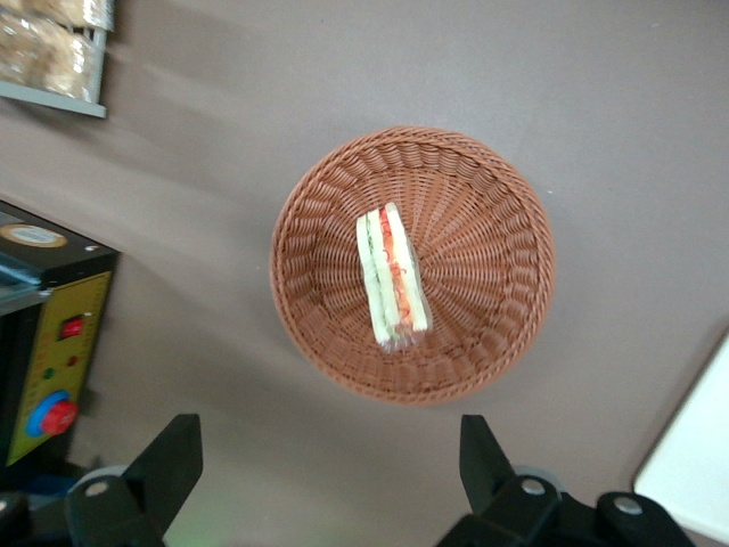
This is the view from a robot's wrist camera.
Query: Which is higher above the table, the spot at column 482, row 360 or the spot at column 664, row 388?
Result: The spot at column 482, row 360.
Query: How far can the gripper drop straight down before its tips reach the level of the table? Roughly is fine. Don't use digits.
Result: Three hundred fifty-five millimetres.
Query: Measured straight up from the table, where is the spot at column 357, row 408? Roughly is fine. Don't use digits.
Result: Zero millimetres.
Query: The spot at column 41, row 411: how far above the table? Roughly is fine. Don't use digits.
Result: Eighty millimetres.
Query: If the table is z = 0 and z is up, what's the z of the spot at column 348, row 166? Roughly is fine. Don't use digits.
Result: Thirty-six millimetres.
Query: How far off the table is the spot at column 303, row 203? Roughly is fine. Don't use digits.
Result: Forty-three millimetres.
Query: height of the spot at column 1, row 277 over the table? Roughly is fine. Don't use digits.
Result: One hundred twenty-six millimetres.
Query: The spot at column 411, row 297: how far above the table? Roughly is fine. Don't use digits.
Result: One hundred eight millimetres.
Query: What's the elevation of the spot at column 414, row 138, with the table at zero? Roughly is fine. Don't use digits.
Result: Fifty-one millimetres.
